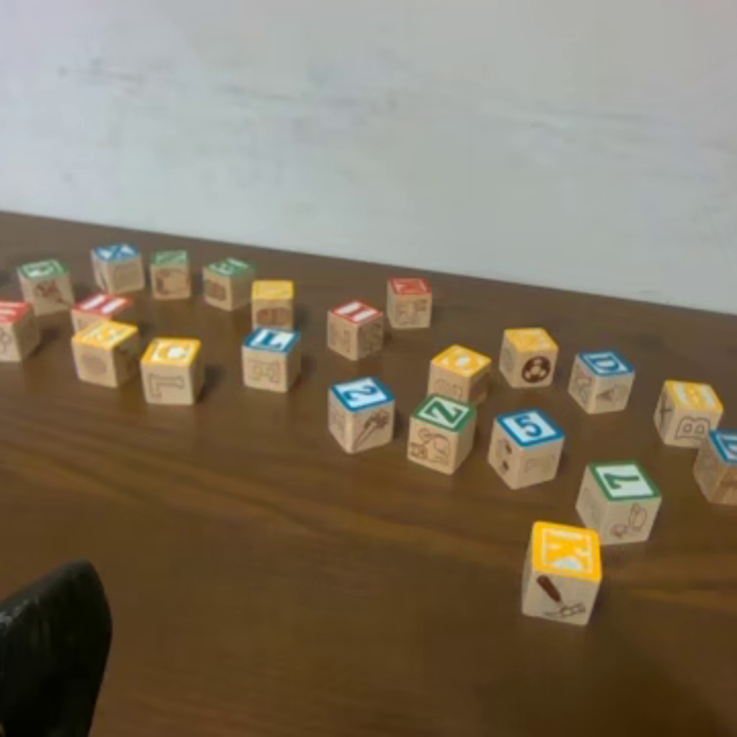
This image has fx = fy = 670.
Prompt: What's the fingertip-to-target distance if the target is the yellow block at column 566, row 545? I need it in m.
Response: 0.218 meters

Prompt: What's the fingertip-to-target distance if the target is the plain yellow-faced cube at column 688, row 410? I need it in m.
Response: 0.353 meters

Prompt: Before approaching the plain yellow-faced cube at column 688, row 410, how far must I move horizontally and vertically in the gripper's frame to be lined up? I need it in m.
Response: 0.160 meters to the right, 0.124 meters down

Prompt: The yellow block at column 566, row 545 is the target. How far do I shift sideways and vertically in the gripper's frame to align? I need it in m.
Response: 0.062 meters to the right, 0.126 meters down

